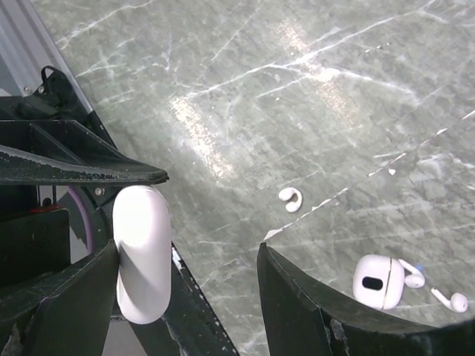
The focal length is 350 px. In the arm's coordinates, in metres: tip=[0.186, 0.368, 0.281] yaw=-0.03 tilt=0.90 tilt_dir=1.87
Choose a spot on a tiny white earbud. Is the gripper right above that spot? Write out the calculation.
Tiny white earbud: pixel (287, 193)
Spot straight below the gripper: (284, 216)
Gap right in the picture ≈ 0.004 m
Gap up in the picture ≈ 0.026 m
Picture right, in the arm's axes = (cos(yaw), sin(yaw)) = (cos(-0.03), sin(-0.03)) = (1.000, -0.030)
Picture up, in the arm's axes = (-sin(yaw), cos(yaw)) = (0.030, 1.000)
Move = gap right * picture right + gap up * picture up = 0.004 * (1.000, -0.030) + 0.026 * (0.030, 1.000) = (0.005, 0.026) m
New position = tip + move = (0.186, 0.368) + (0.005, 0.026) = (0.191, 0.394) m
Length of the move = sqrt(0.005^2 + 0.026^2) = 0.026 m
Lined up (within 0.02 m)? 0.026 >= 0.02, so no
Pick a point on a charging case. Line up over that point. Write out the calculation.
Charging case: pixel (380, 274)
Spot straight below the gripper: (284, 216)
Gap right in the picture ≈ 0.098 m
Gap up in the picture ≈ -0.053 m
Picture right, in the arm's axes = (cos(yaw), sin(yaw)) = (cos(-0.03), sin(-0.03)) = (1.000, -0.030)
Picture up, in the arm's axes = (-sin(yaw), cos(yaw)) = (0.030, 1.000)
Move = gap right * picture right + gap up * picture up = 0.098 * (1.000, -0.030) + (-0.053) * (0.030, 1.000) = (0.096, -0.056) m
New position = tip + move = (0.186, 0.368) + (0.096, -0.056) = (0.282, 0.312) m
Length of the move = sqrt(0.096^2 + (-0.056)^2) = 0.111 m
Lined up already (within 0.02 m)? 0.111 >= 0.02, so no
